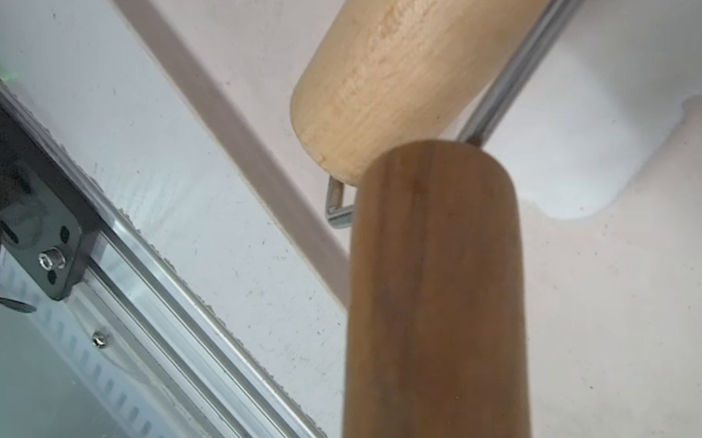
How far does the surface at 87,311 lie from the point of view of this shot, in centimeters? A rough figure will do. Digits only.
33
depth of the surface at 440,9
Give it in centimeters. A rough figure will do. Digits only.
11
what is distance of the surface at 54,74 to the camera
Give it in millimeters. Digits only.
266
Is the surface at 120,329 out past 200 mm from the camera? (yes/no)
yes
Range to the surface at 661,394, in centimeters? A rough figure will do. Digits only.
17
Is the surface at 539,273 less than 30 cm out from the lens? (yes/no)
yes
